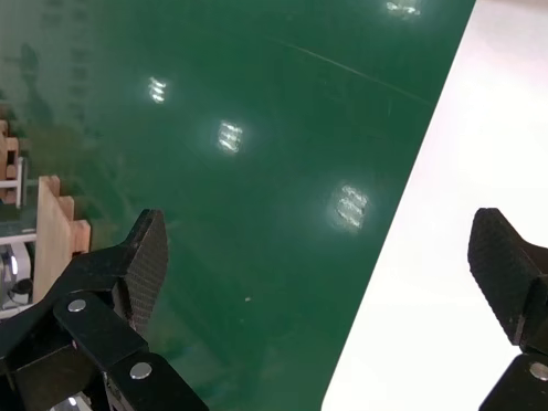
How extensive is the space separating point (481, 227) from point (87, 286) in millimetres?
111

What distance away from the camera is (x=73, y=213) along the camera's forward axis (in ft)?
7.994

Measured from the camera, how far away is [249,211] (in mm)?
1304

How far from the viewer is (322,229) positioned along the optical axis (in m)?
1.100

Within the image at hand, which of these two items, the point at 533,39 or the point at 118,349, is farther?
the point at 533,39

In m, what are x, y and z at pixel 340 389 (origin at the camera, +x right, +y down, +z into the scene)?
(0.060, 0.164, 0.429)

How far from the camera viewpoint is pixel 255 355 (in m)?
1.357

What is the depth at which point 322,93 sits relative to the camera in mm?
1045

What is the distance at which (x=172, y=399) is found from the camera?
0.080 m

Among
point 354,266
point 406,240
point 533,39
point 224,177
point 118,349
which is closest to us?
point 118,349

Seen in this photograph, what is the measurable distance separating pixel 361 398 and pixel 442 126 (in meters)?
0.238

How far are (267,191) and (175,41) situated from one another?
2.017 feet

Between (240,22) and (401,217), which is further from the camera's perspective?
(240,22)

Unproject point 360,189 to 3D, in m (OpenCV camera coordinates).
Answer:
(0.181, -0.034, 0.994)

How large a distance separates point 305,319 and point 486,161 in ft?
3.066

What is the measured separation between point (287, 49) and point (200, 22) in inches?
15.34

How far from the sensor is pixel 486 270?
14.1 cm

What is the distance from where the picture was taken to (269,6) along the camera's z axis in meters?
1.138

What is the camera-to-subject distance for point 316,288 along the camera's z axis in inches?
44.69

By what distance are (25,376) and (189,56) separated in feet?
4.712

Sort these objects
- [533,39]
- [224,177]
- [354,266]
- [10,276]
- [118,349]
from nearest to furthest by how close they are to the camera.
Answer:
[118,349]
[533,39]
[354,266]
[224,177]
[10,276]

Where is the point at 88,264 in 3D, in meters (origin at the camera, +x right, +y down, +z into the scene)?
(-0.048, 0.015, 0.126)
